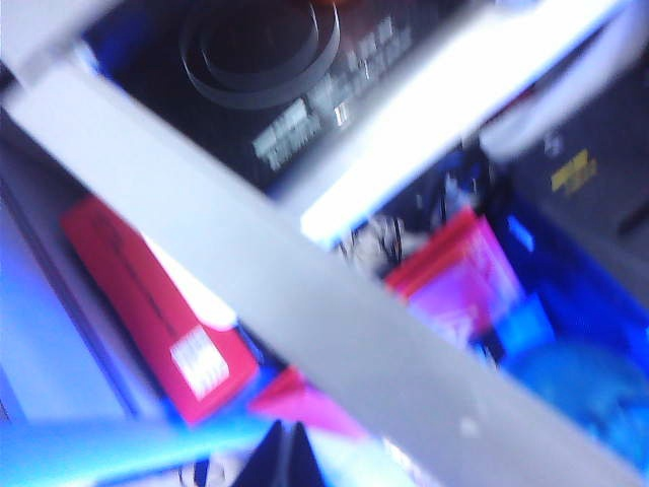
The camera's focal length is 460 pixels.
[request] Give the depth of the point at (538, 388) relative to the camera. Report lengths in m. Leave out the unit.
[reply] 0.533
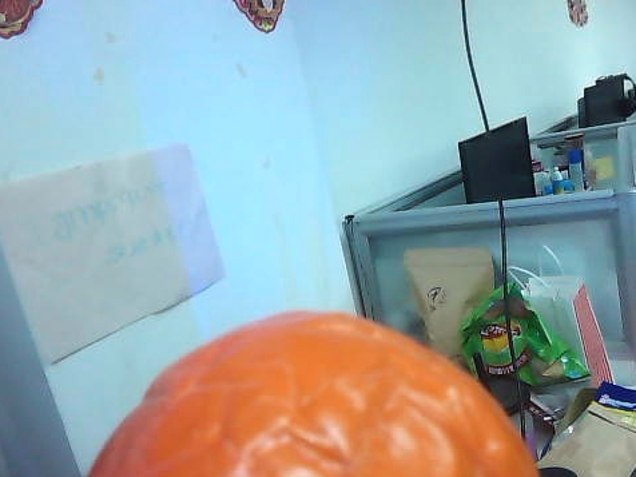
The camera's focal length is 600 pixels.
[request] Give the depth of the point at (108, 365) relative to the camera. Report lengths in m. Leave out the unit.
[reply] 0.788
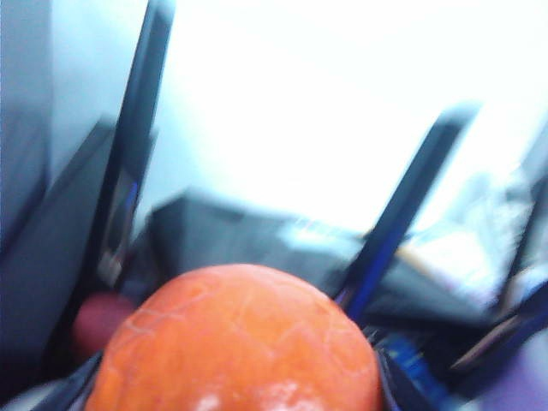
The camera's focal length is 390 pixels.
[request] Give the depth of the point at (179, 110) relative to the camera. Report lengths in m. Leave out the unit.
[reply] 0.439
